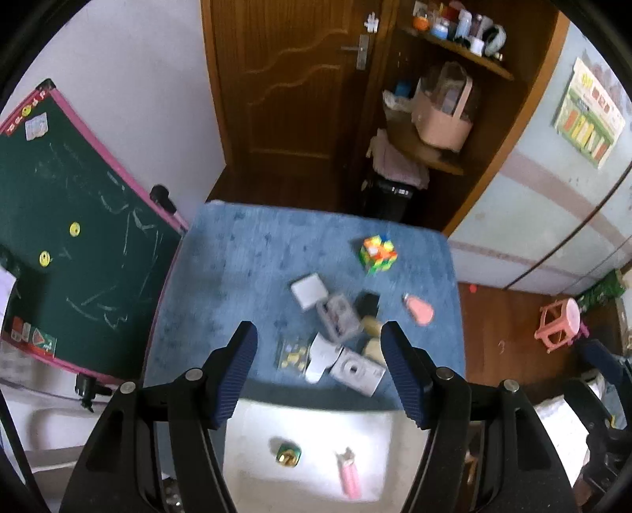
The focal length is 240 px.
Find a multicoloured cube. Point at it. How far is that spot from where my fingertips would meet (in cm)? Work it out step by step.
Where the fingertips would meet: at (316, 327), depth ≈ 13.1 cm
Multicoloured cube: at (378, 253), depth ≈ 47.5 cm
Forward = object depth - fingertip depth = 47.5 - 13.1 = 34.4 cm
Right of the fingertips ≈ 12.3 cm
Down from the fingertips ≈ -5.5 cm
Distance = sqrt(forward^2 + right^2 + down^2) = sqrt(34.4^2 + 12.3^2 + (-5.5)^2) = 36.9 cm
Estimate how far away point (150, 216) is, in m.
0.55
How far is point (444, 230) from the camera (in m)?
0.88
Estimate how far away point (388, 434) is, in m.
0.35
